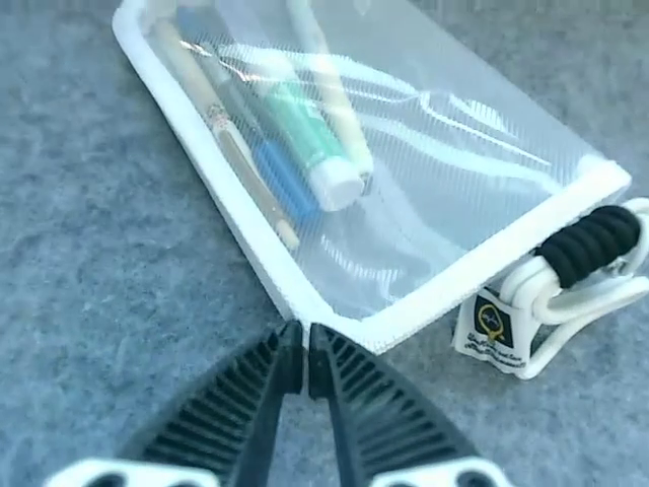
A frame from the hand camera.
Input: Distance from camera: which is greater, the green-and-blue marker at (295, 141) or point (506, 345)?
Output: the green-and-blue marker at (295, 141)
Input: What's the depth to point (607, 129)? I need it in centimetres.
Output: 22.1 cm
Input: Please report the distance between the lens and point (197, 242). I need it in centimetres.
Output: 18.1 cm
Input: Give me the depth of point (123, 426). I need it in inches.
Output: 5.9 in
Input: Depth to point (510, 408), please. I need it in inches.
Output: 6.4 in
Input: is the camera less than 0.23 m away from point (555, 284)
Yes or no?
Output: yes
